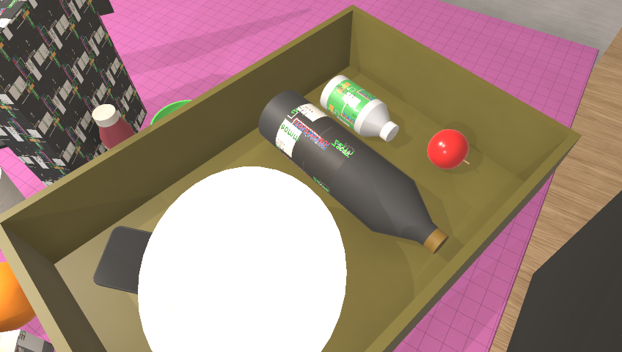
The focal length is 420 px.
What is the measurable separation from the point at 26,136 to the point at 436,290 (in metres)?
0.487

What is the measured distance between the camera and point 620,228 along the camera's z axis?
3.029 feet

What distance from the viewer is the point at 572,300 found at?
3.249 feet

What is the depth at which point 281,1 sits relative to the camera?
92.3 cm

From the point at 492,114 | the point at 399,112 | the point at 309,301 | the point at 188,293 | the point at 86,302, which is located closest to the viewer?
the point at 309,301

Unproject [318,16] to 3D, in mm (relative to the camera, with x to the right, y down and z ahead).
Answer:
(16, -336, 887)

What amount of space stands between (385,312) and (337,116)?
1.028ft

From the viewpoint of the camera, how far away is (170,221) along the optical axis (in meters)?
0.512

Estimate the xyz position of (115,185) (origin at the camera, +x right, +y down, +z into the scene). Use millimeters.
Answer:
(-263, 12, 566)

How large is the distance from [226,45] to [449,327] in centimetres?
64.8

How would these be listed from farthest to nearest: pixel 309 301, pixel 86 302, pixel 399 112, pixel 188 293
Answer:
1. pixel 399 112
2. pixel 86 302
3. pixel 188 293
4. pixel 309 301

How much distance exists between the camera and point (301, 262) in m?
0.464

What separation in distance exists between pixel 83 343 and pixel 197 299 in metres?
0.122

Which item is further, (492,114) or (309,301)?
(492,114)

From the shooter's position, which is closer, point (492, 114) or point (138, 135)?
point (138, 135)

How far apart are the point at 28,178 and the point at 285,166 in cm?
40.6

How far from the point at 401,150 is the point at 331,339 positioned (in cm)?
31.2

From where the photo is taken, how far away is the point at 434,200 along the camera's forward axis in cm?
61.8

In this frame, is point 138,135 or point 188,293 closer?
point 188,293

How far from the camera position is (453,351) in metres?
0.501

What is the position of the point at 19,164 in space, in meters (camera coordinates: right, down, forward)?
(-0.470, -0.018, 0.679)

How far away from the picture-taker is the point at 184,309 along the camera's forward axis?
0.484 metres

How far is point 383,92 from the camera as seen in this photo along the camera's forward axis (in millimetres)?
749
